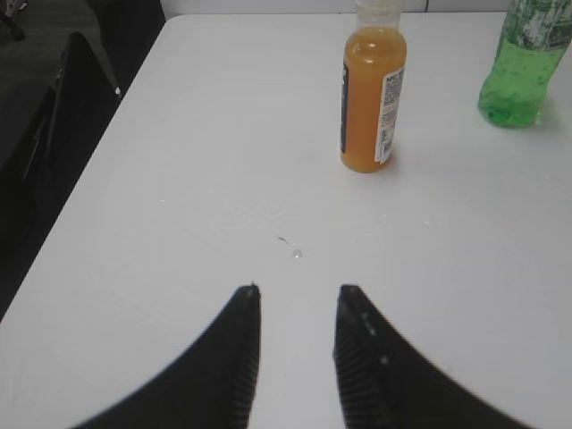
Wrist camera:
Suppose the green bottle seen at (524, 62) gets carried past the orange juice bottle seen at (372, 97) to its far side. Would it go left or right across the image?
Left.
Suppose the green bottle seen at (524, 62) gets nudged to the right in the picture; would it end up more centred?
No.
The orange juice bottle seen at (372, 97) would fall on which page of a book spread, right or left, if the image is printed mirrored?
Left.
